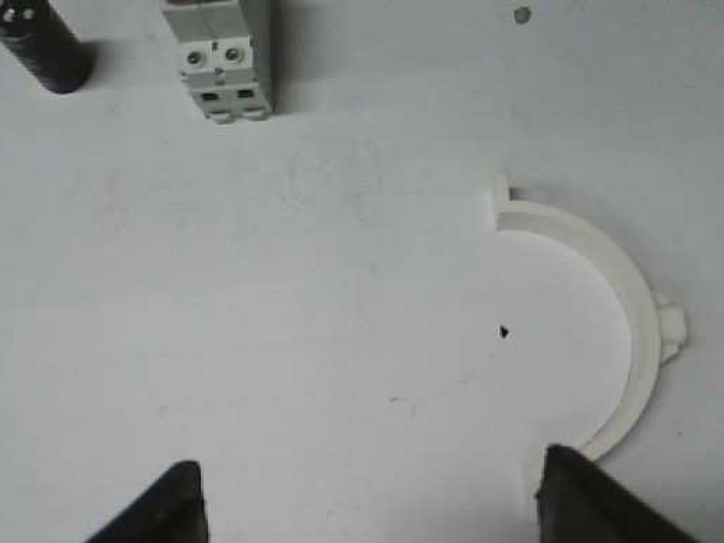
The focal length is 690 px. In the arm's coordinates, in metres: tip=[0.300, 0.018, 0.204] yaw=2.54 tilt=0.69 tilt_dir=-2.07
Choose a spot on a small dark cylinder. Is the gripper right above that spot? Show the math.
Small dark cylinder: pixel (28, 27)
Spot straight below the gripper: (422, 532)
Error right in the picture ≈ -0.173 m
Error up in the picture ≈ 0.231 m
Picture right, in the arm's axes = (cos(yaw), sin(yaw)) = (cos(2.54), sin(2.54)) = (-0.824, 0.566)
Picture up, in the arm's axes = (-sin(yaw), cos(yaw)) = (-0.566, -0.824)
Move = error right × picture right + error up × picture up = -0.173 × (-0.824, 0.566) + 0.231 × (-0.566, -0.824) = (0.012, -0.288) m
New position = tip + move = (0.300, 0.018) + (0.012, -0.288) = (0.312, -0.270) m
Length of the move = √(0.012² + (-0.288)²) = 0.288 m
Lined up (within 0.02 m)? 0.288 ≥ 0.02, so no
